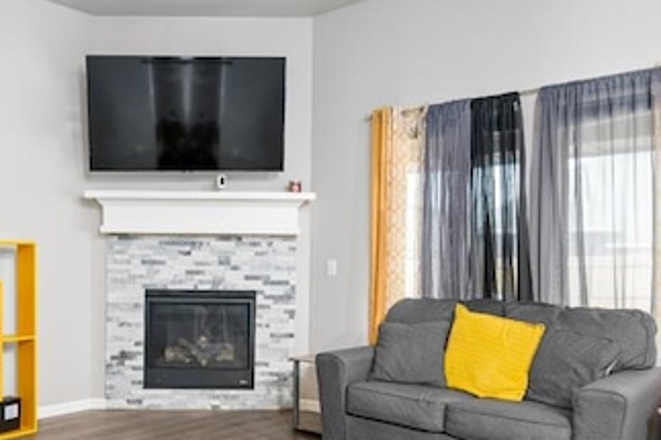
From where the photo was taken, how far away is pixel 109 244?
4.92 m

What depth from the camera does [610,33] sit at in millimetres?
4071

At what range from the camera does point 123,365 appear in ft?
15.9

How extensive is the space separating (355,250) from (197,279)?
3.91 ft

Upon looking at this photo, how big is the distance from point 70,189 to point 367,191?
218 cm

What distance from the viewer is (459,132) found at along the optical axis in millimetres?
4507

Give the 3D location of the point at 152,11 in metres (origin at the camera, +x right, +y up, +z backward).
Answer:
(-1.35, 1.57, -5.04)

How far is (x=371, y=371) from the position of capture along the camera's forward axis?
4.00 meters

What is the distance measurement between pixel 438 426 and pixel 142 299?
2477 mm

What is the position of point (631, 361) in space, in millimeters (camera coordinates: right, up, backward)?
(1442, -703, -3551)

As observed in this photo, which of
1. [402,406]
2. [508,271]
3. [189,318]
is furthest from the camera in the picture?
[189,318]

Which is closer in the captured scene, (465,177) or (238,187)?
(465,177)

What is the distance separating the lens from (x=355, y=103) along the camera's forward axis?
5.10 m

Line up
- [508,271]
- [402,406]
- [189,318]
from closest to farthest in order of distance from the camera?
[402,406], [508,271], [189,318]

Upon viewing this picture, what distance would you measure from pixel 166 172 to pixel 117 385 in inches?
65.2

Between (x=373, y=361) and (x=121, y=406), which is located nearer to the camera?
(x=373, y=361)

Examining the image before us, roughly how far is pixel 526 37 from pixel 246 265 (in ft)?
7.82

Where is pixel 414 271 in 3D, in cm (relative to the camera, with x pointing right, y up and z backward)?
(54, -35, -467)

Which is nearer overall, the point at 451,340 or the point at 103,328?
the point at 451,340

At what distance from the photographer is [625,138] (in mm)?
3925

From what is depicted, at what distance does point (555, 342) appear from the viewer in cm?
364

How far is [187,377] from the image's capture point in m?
4.93

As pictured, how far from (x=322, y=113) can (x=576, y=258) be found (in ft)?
7.07
